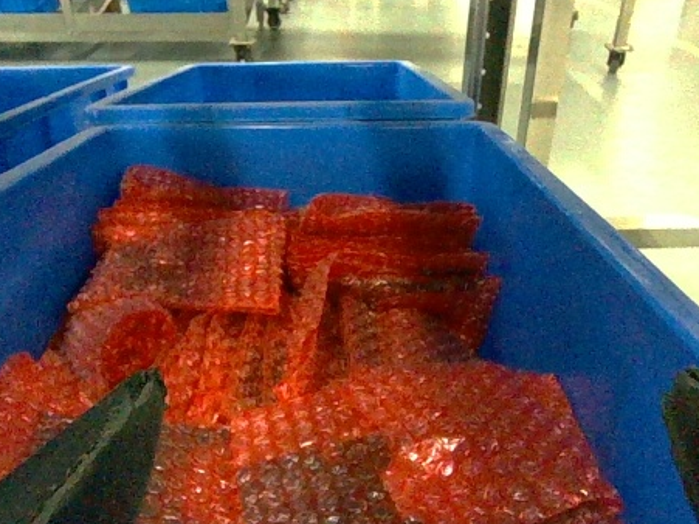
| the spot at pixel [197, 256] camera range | 0.432 metres |
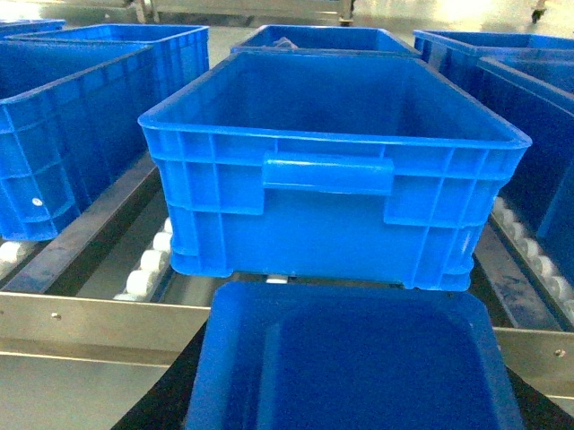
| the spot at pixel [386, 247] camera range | 0.334 metres |
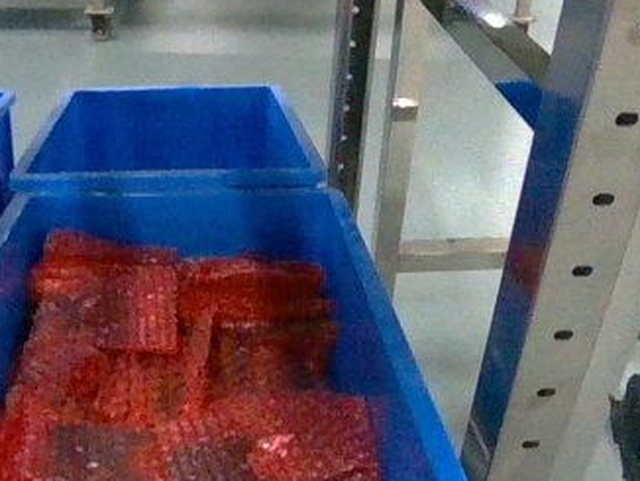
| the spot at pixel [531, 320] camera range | 0.511 metres |
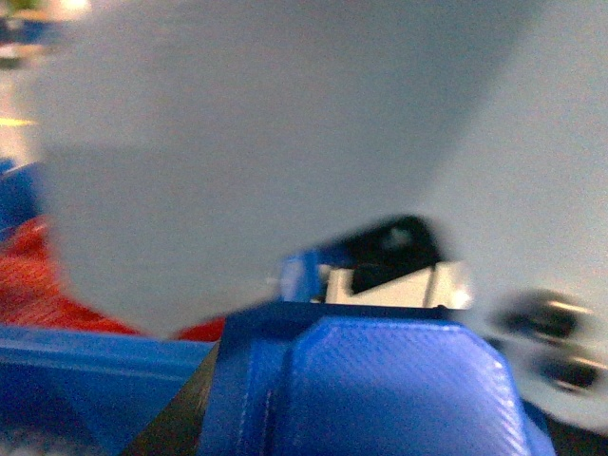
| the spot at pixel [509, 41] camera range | 0.076 metres |
